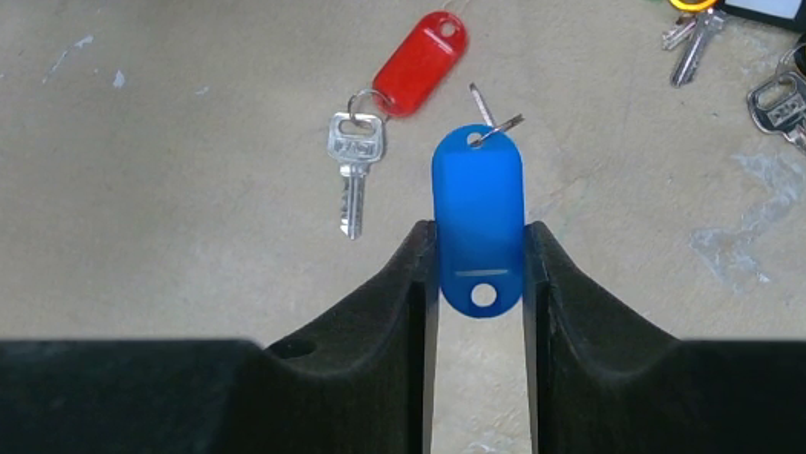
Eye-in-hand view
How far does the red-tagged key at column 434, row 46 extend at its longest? 0.049 meters
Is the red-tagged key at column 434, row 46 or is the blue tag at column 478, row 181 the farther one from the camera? the red-tagged key
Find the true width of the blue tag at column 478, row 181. 0.021 meters
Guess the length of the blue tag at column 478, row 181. 0.047 meters
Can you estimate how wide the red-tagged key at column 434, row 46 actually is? 0.022 meters
